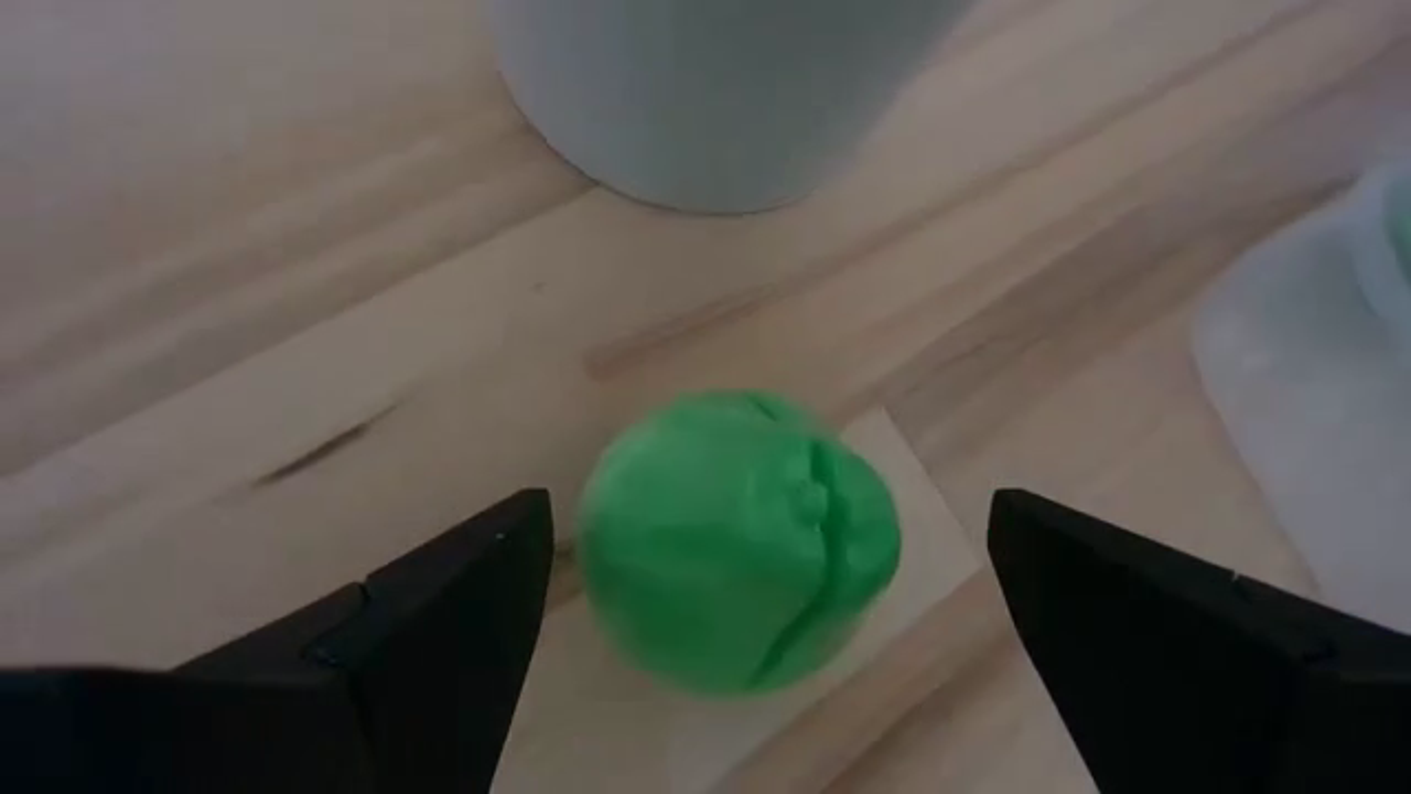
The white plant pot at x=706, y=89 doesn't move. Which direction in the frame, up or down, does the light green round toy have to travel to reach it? up
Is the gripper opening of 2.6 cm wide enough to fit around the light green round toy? Nope
